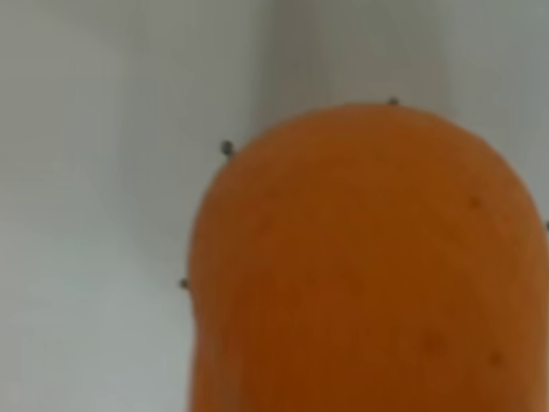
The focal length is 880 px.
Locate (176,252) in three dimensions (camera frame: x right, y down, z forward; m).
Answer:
(-0.020, 0.010, 0.183)

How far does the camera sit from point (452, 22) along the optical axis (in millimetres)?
165

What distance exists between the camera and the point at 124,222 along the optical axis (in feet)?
0.594

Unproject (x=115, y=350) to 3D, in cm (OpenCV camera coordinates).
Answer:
(-3.4, 3.1, 19.2)

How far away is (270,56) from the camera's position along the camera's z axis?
0.167 meters

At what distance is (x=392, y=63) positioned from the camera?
16.6cm

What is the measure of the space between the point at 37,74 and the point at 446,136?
0.078 m

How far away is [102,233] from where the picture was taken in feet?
0.598

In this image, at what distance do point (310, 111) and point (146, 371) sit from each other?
68 millimetres

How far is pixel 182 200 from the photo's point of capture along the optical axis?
7.04 inches

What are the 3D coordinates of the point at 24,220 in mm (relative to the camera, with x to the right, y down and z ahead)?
(-49, 3, 182)

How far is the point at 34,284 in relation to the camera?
0.187 m

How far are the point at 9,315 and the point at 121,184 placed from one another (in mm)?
39

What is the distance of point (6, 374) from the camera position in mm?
195

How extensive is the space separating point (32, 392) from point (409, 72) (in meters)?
0.106

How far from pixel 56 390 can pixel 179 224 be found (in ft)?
0.158

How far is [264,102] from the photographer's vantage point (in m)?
0.170

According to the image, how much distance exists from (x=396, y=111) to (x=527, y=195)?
0.107 ft
